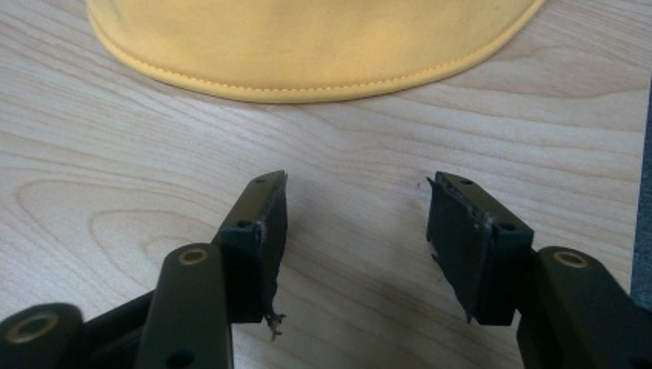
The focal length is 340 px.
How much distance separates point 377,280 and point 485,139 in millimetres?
64

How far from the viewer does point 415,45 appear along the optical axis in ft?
0.401

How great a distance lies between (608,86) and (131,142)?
181mm

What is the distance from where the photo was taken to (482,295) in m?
0.071

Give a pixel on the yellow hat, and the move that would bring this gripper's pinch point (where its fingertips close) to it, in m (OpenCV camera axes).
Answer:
(308, 46), offset (-0.015, -0.055, 0.005)

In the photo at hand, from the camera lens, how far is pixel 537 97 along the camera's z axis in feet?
0.415

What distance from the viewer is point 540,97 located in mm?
126

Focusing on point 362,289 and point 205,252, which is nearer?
point 205,252

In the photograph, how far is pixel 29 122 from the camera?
0.125 m

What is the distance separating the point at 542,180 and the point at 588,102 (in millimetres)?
40

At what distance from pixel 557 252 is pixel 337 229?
2.42 inches

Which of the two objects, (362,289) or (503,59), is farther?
(503,59)

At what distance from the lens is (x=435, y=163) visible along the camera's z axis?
118 mm

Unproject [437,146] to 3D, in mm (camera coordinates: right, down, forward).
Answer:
(40, -13, 120)

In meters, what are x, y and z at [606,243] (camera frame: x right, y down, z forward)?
(0.092, 0.020, 0.108)

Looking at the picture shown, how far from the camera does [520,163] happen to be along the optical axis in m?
0.118

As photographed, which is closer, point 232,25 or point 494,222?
point 494,222

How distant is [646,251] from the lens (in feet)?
0.353
